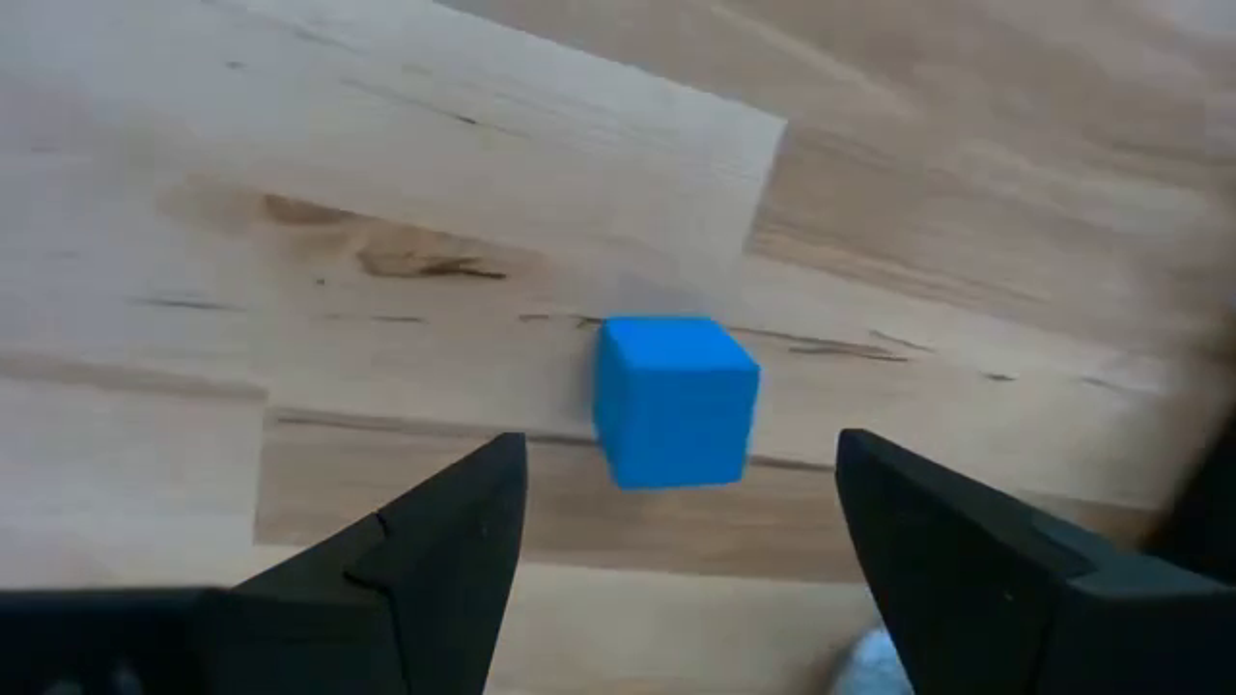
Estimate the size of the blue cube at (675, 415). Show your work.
True span ~ 4.2 cm
Opposite edges: (675, 317), (675, 487)
Span in pixels = 487 - 317 = 170 px
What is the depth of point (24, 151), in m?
0.119
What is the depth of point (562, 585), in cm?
19.2
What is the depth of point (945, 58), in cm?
15.4
